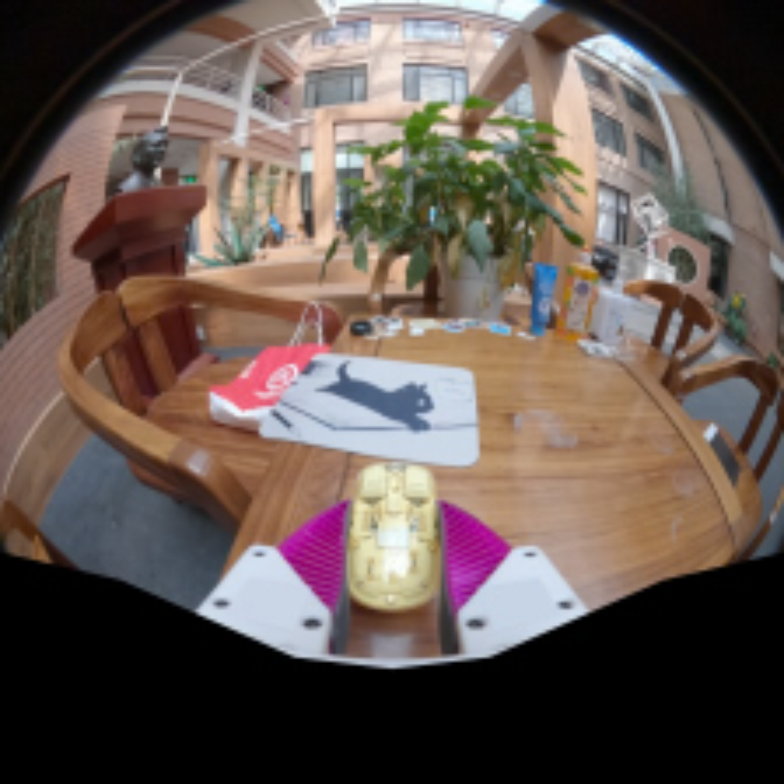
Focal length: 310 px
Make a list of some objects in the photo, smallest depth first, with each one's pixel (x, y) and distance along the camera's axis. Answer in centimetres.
gray cat mouse pad: [397, 411]; 37.8 cm
blue tube: [547, 274]; 55.3 cm
yellow bottle: [579, 299]; 55.5 cm
red paper bag: [267, 379]; 69.8 cm
green potted plant: [474, 211]; 88.6 cm
wooden chair: [379, 302]; 90.7 cm

